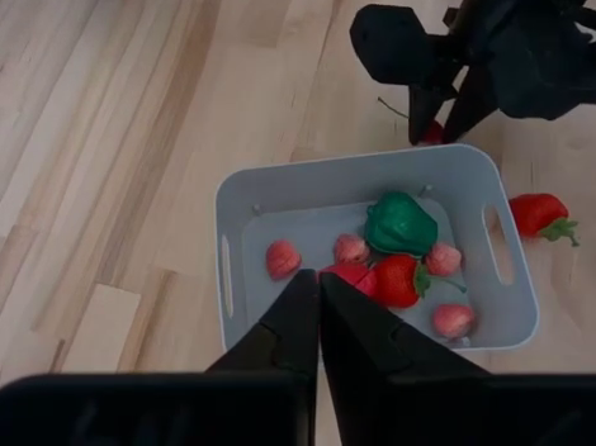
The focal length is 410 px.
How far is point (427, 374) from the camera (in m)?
0.057
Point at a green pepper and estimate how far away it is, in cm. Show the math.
Pixel: (401, 228)
Edge pixels: (367, 219), (437, 227)
Apparent size = √((437 − 367)² + (227 − 219)²) = 70 px
Physical size ≈ 5.4 cm
Depth = focal length × physical size ÷ apparent size = 410 × 5.4 ÷ 70 = 31.6 cm
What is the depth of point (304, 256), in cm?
34.8
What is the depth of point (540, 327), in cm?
32.3
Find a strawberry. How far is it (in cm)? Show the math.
Pixel: (539, 210)
Edge pixels: (541, 237), (549, 194)
Apparent size = √((549 − 541)² + (237 − 194)²) = 44 px
Physical size ≈ 3.5 cm
Depth = focal length × physical size ÷ apparent size = 410 × 3.5 ÷ 44 = 32.6 cm
